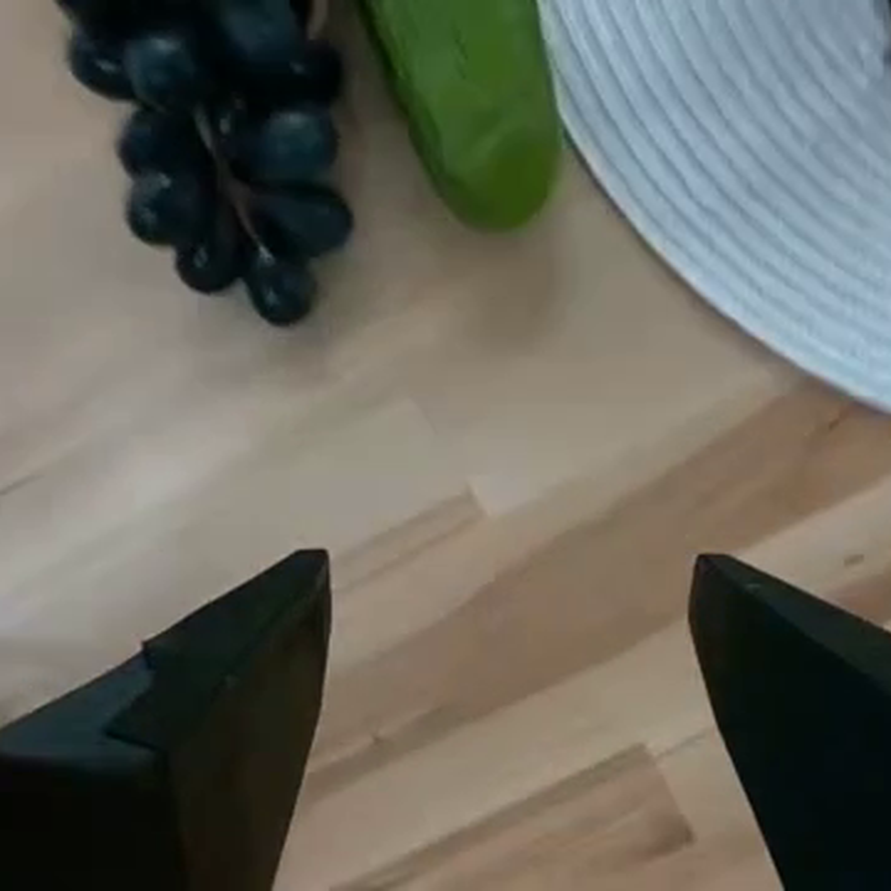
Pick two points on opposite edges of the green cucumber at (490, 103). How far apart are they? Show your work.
Actual size: about 3.2 cm
Opposite edges: (406, 120), (554, 91)
Size in the image = sqrt((554 - 406)^2 + (120 - 91)^2) = 151 px
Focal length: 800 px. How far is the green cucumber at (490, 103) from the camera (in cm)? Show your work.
Depth = focal length * actual size / size in the image = 800 * 3.2 / 151 = 17.0 cm
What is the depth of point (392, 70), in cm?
17.2
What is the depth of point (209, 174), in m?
0.180
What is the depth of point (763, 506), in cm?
22.6
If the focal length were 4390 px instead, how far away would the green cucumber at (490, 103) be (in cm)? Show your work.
Depth = focal length * actual size / size in the image = 4390 * 3.2 / 151 = 93.0 cm
